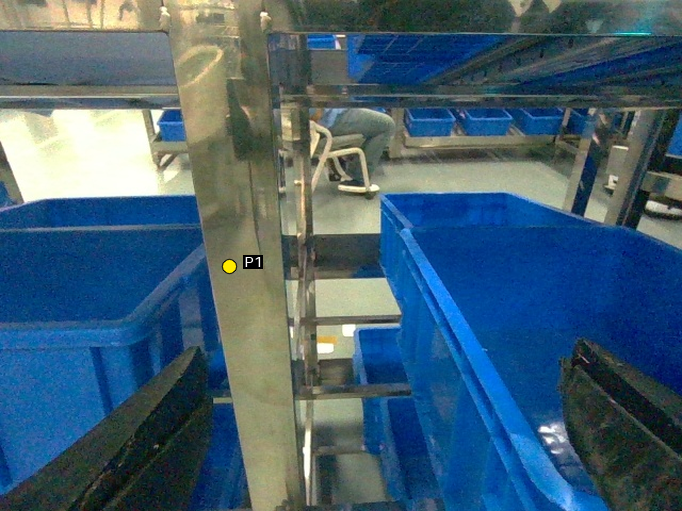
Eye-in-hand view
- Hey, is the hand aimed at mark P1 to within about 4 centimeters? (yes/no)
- No
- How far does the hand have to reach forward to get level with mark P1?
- 11.2 centimeters
